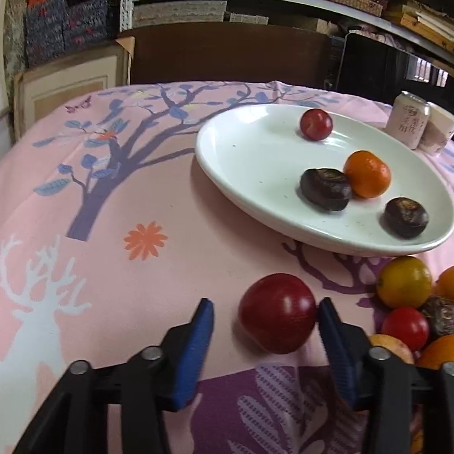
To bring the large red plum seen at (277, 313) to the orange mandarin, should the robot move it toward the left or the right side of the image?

Right.

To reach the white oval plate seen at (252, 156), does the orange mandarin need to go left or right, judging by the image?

Left.

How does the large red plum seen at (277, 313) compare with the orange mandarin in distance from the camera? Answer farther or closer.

Closer.

